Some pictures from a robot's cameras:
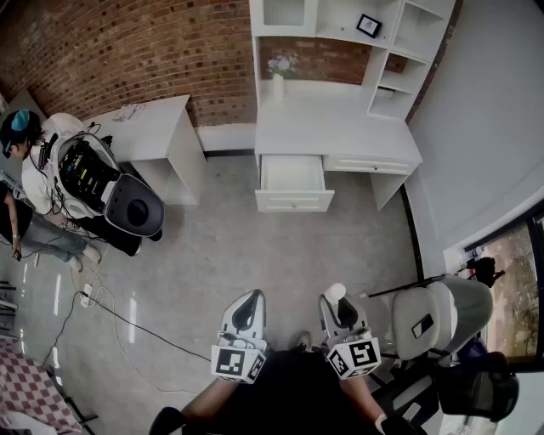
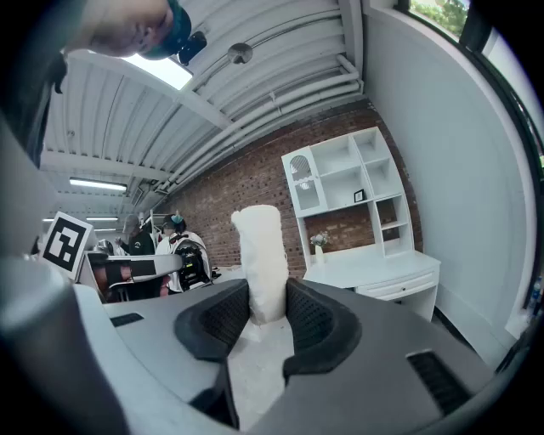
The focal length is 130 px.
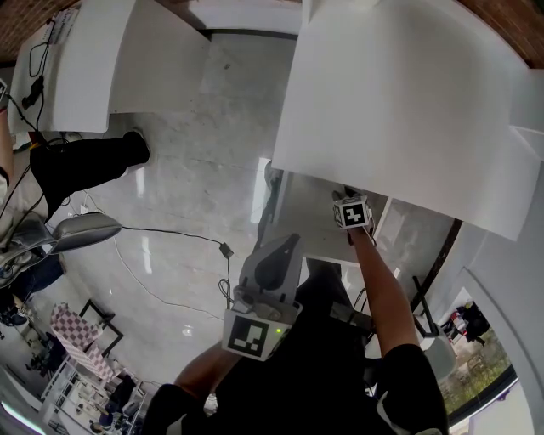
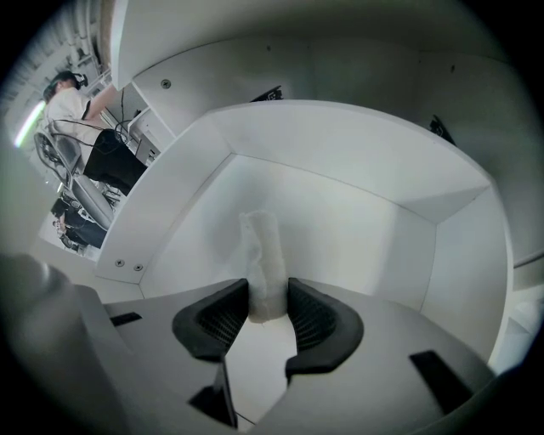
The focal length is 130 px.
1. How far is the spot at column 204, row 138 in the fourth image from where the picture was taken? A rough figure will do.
15 centimeters
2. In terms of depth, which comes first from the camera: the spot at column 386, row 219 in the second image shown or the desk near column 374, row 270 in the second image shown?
the desk near column 374, row 270 in the second image shown
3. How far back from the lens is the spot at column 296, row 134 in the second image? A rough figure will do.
149 centimeters
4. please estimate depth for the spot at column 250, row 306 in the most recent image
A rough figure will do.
9 centimeters
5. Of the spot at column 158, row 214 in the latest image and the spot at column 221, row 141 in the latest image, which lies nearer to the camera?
the spot at column 158, row 214 in the latest image
